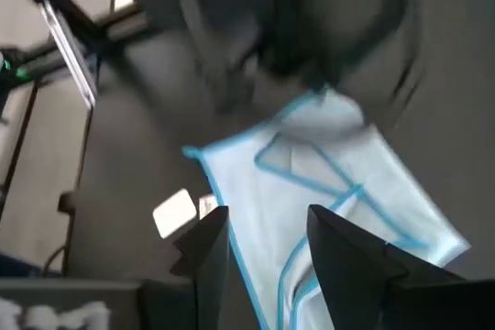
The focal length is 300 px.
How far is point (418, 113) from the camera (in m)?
0.275
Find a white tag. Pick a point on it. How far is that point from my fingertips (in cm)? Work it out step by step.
Where the fingertips would meet: at (267, 217), depth ≈ 10.9 cm
White tag: at (175, 212), depth ≈ 33.3 cm
Ahead = object depth - fingertip depth = 33.3 - 10.9 = 22.4 cm
Right of the fingertips ≈ -8.1 cm
Down from the fingertips ≈ 3.2 cm
Distance = √(ahead² + right² + down²) = √(22.4² + (-8.1)² + 3.2²) = 24.0 cm
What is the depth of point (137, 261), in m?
0.329
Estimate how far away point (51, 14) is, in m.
0.419
